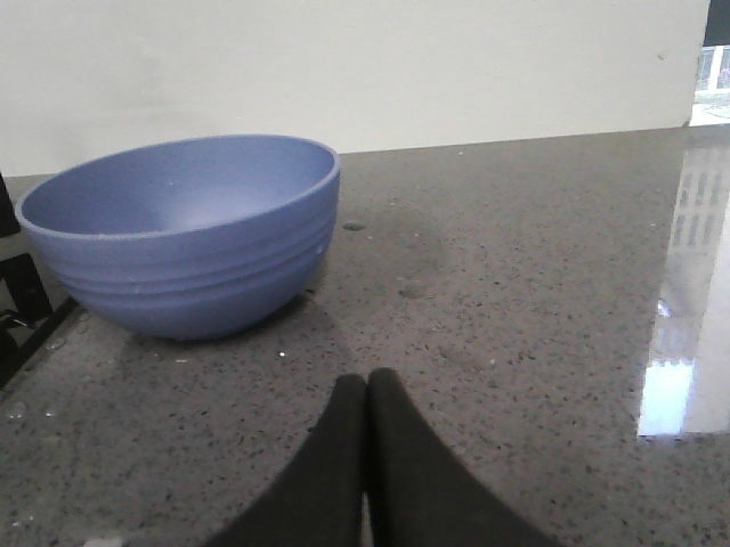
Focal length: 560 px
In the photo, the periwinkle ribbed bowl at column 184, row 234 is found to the left of the gripper.
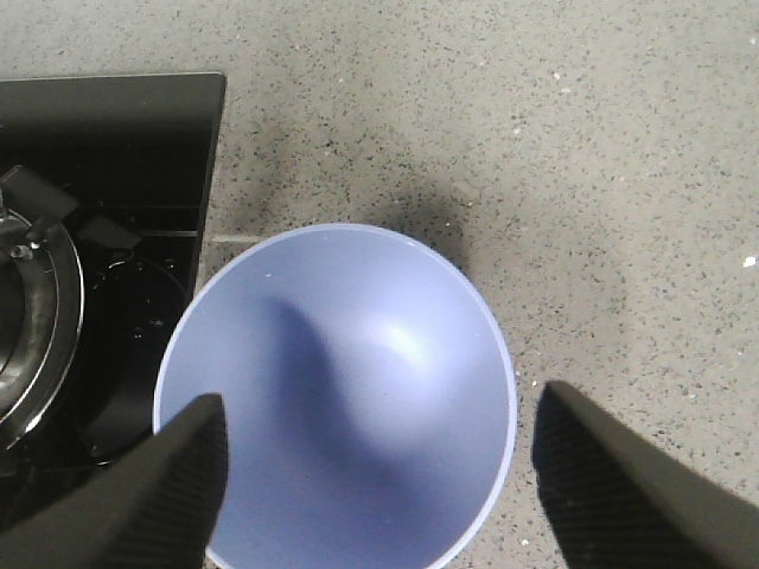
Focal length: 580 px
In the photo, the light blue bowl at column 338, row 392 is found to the left of the gripper.
